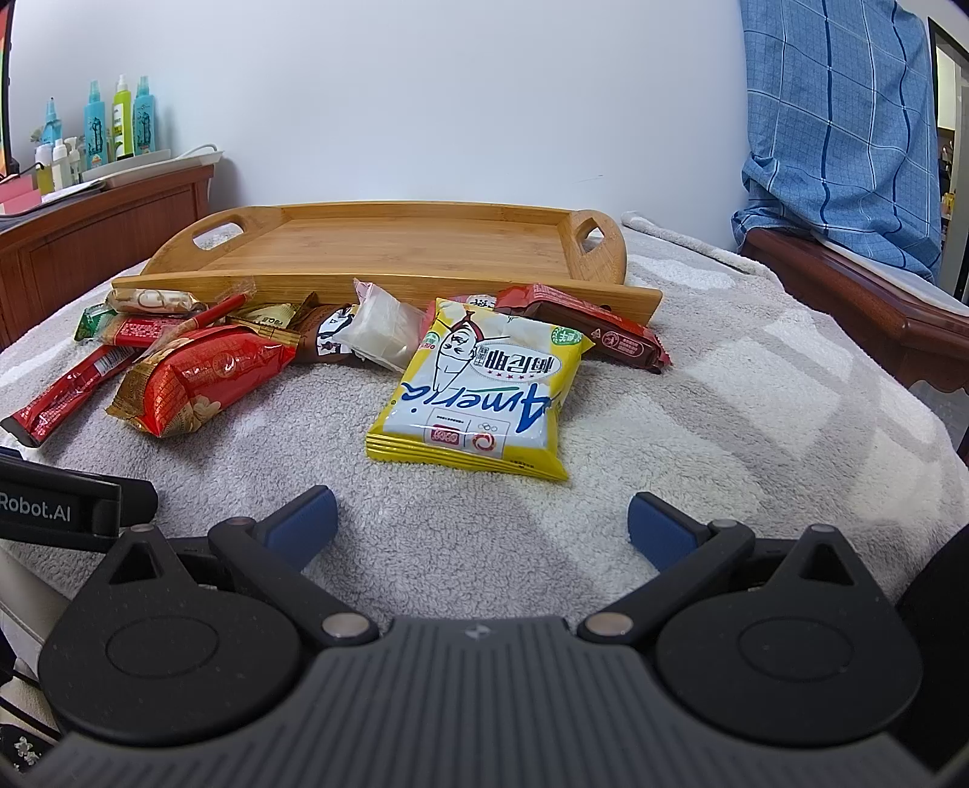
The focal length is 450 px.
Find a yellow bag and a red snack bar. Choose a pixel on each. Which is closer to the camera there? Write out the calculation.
Yellow bag: at (479, 397), depth ≈ 17.2 cm
Red snack bar: at (624, 340), depth ≈ 21.6 cm
Compare the depths: 17.2 < 21.6
Answer: yellow bag
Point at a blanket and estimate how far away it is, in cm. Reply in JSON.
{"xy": [772, 425], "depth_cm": 19.3}
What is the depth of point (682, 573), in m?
0.07
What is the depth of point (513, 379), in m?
0.18
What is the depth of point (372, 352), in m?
0.20
